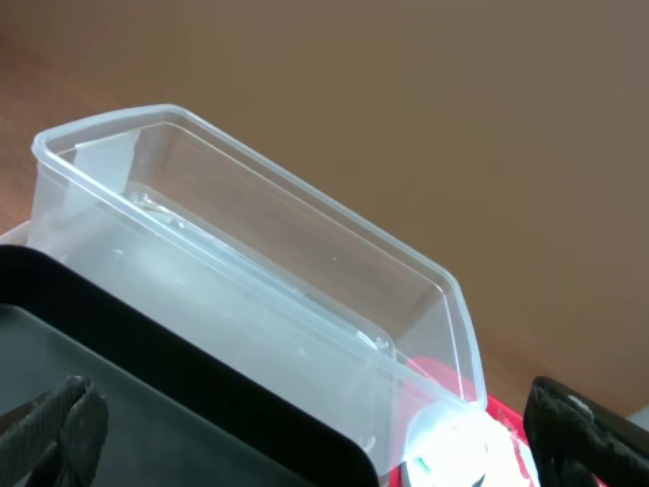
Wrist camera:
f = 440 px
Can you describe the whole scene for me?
An empty-looking, see-through plastic container with rounded corners sits at an angle in the middle of the view, with a black tray-like object in front of it at the lower left. Something red and white, partly lit by a bright glare, is near the container's lower right end. Dark gripper fingers reach in from both sides, and the background is a plain brown surface.
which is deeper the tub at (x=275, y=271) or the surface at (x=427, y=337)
the tub at (x=275, y=271)
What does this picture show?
A clear plastic container sits tilted beside a black tray-like object, with dark gripper fingers at the lower edges and a plain brown surface behind.
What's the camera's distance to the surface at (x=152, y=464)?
about 23.9 cm
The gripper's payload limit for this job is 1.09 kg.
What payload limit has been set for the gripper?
1.09 kg
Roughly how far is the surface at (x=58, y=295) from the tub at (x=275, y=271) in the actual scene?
about 20.9 cm
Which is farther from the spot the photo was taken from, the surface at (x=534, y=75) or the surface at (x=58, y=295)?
the surface at (x=534, y=75)
